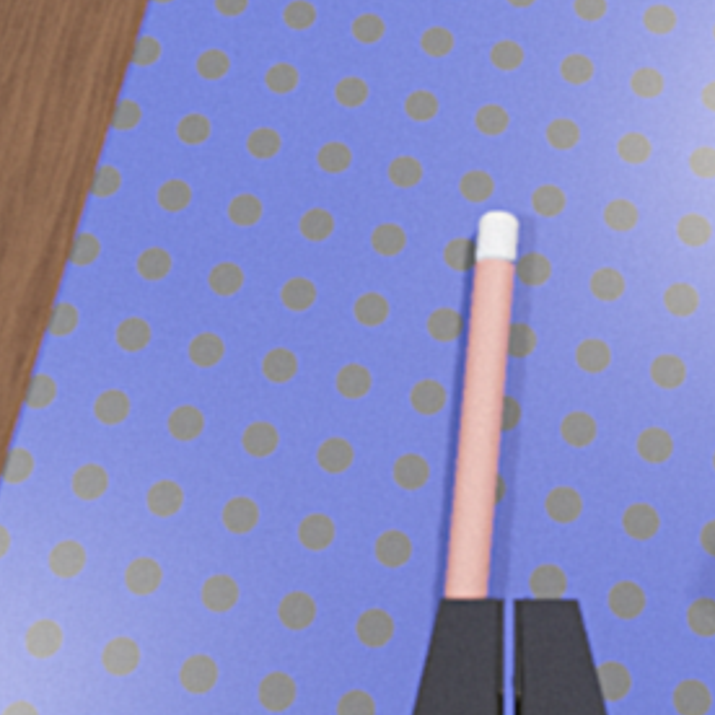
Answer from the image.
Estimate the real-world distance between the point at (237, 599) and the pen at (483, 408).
6.3 centimetres

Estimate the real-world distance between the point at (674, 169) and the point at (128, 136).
12.1 centimetres

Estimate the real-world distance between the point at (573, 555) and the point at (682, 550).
2.2 centimetres

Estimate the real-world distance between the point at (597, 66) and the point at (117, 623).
15.7 centimetres

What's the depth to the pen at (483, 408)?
17.7 centimetres

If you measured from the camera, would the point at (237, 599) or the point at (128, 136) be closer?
the point at (237, 599)

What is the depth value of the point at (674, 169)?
19.2 centimetres

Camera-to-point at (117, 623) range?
18.4 centimetres

